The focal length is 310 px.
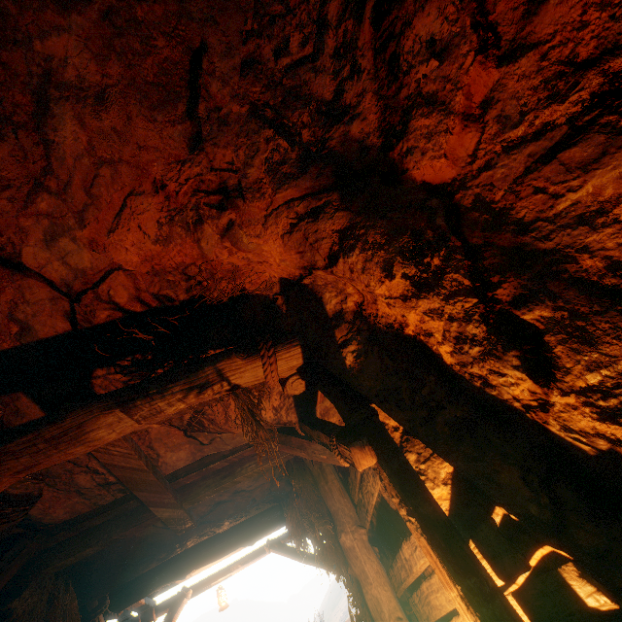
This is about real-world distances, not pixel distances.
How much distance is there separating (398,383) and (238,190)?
179 cm

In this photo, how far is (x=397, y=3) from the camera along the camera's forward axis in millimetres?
1466

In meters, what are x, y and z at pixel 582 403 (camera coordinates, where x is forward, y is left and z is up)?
(1.25, -1.09, -0.37)

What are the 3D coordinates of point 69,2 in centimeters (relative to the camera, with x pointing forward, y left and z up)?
(162, 125, 160)

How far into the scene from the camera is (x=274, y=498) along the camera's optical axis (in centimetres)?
602

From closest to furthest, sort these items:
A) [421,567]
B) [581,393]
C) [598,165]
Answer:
[598,165], [581,393], [421,567]

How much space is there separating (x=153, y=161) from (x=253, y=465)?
410cm

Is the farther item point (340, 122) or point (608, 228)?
point (340, 122)

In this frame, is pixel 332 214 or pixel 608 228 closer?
pixel 608 228

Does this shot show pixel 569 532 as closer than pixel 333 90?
Yes

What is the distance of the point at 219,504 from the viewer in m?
5.30

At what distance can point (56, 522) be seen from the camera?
3746 millimetres

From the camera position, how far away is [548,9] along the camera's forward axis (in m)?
1.02

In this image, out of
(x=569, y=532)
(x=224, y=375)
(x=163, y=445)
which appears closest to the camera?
(x=569, y=532)

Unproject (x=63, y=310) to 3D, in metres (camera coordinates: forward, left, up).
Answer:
(2.50, 1.99, 0.00)

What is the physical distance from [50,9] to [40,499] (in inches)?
170

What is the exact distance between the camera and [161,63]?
73.2 inches

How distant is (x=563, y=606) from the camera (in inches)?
55.4

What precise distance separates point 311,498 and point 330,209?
4.51 m

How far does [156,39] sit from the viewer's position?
1803 mm

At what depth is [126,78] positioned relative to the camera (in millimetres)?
1832

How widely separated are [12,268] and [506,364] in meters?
3.12

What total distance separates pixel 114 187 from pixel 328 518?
480 centimetres
